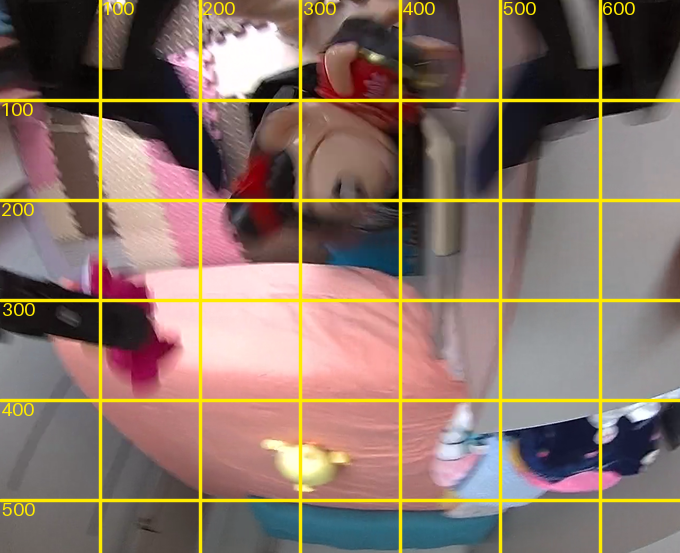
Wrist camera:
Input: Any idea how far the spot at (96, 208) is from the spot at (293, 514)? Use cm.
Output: roughly 180.6 cm
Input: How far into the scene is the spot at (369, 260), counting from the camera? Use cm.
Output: I'd say 108.4 cm.
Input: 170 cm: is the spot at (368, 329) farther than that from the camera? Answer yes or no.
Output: No
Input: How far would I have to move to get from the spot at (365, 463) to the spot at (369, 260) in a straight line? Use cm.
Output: approx 70.7 cm
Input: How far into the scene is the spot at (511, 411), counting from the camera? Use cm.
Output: 26.3 cm, roughly.
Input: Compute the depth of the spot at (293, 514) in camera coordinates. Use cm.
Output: Looks like 144.6 cm.
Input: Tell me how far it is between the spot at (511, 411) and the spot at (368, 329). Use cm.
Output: ~53.9 cm
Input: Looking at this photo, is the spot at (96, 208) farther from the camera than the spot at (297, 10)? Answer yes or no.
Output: Yes
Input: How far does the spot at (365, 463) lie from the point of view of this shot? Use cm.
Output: Depth: 100.2 cm.
